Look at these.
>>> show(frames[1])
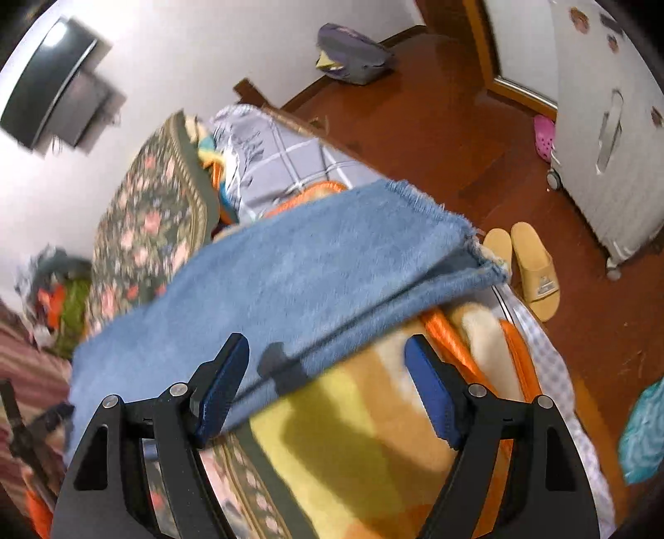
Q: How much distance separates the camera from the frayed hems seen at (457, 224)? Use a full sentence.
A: By my estimate, the frayed hems seen at (457, 224) are 11.4 cm from the camera.
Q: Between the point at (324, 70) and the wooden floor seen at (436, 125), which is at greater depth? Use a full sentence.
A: Of the two, the point at (324, 70) and the wooden floor seen at (436, 125), the farther is the point at (324, 70).
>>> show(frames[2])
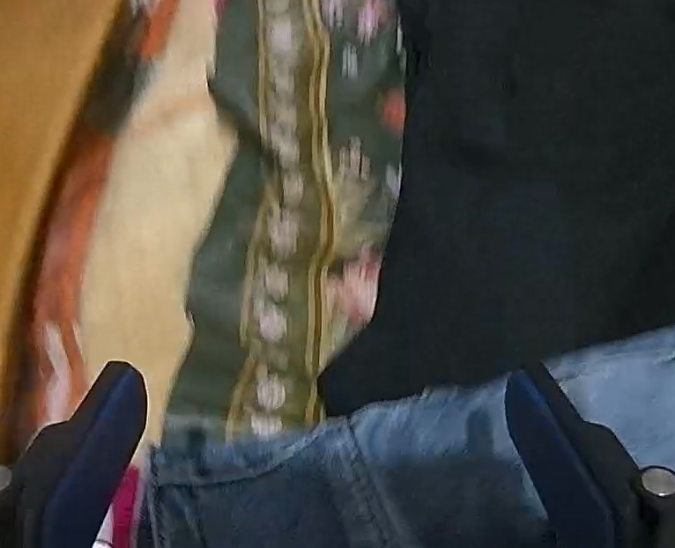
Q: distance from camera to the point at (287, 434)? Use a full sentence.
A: Looking through the camera, the point at (287, 434) is about 17.7 cm away.
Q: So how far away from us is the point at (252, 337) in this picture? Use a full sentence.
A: Relative to the camera, the point at (252, 337) sits at a depth of 20.5 cm.
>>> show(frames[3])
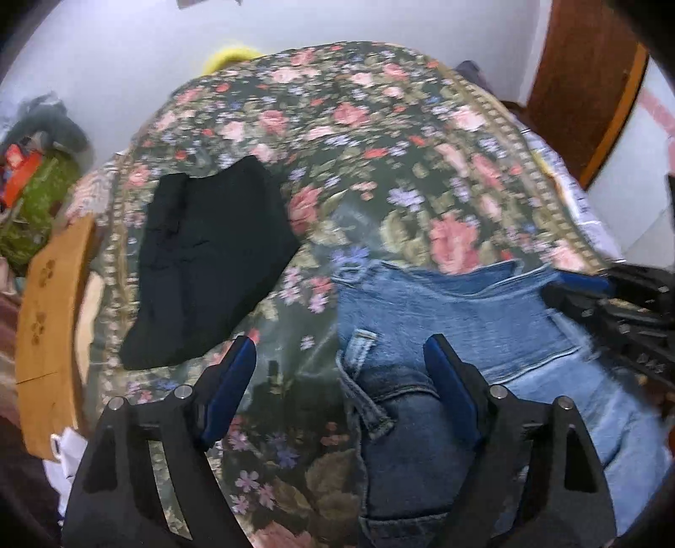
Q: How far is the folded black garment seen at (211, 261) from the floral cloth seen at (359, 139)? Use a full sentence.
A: The estimated distance from the floral cloth seen at (359, 139) to the folded black garment seen at (211, 261) is 20.3 cm.
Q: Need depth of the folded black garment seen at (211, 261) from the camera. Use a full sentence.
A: The distance between the lens and the folded black garment seen at (211, 261) is 25.6 cm.
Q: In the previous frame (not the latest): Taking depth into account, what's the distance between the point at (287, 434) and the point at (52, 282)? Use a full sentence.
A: A straight line from the point at (287, 434) to the point at (52, 282) would be 19.6 cm long.
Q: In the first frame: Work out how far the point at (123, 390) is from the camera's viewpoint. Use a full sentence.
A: The camera sees the point at (123, 390) at a depth of 17.4 cm.
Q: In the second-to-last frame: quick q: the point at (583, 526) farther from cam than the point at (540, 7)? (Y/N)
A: N
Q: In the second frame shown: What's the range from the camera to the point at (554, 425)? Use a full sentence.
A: By my estimate, the point at (554, 425) is 8.8 cm from the camera.
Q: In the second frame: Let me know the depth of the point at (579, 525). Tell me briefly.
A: The point at (579, 525) is at a depth of 7.5 cm.
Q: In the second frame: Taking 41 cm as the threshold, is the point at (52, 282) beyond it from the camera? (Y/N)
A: N
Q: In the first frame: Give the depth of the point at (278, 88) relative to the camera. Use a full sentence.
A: Relative to the camera, the point at (278, 88) sits at a depth of 121.8 cm.
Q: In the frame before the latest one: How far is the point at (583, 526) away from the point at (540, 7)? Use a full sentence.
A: The point at (540, 7) lies at a distance from the point at (583, 526) of about 27.7 cm.
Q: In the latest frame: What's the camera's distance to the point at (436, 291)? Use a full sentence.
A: The distance from the camera to the point at (436, 291) is 13.4 cm.
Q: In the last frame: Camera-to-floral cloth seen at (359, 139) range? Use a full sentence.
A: In camera coordinates, the floral cloth seen at (359, 139) has a depth of 24.4 cm.
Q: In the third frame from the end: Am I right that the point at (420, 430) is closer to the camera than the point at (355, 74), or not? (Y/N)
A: Y
